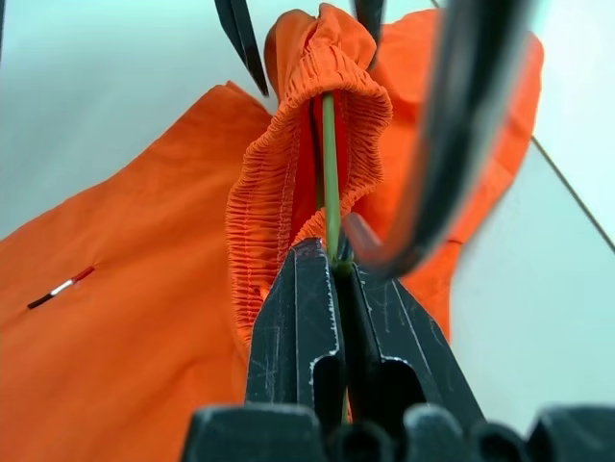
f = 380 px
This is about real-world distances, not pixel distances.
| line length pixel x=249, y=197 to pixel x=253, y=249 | 0.7 in. |
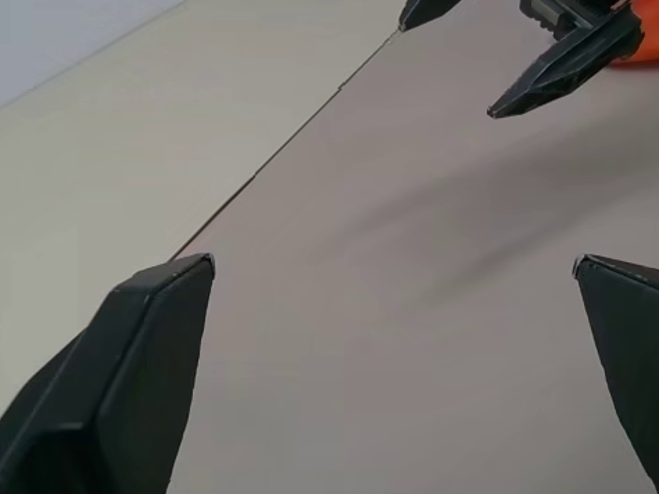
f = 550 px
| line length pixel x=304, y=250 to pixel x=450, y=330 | 4.4 in. |
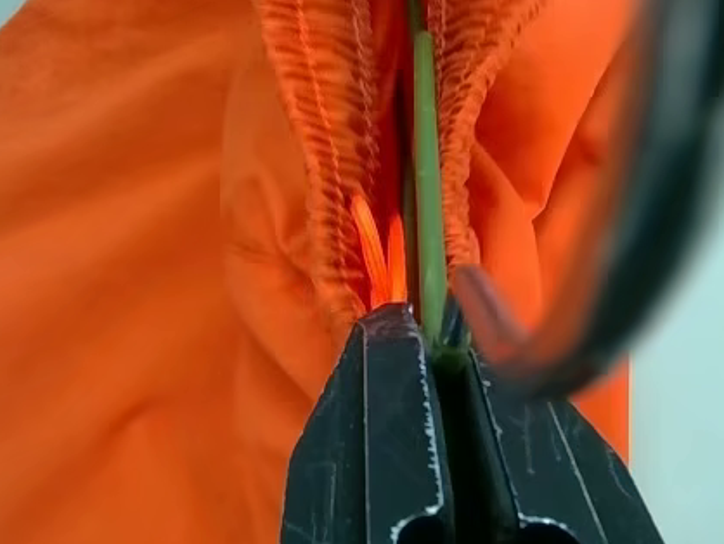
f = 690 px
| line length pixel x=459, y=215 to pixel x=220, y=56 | 5.2 in. |
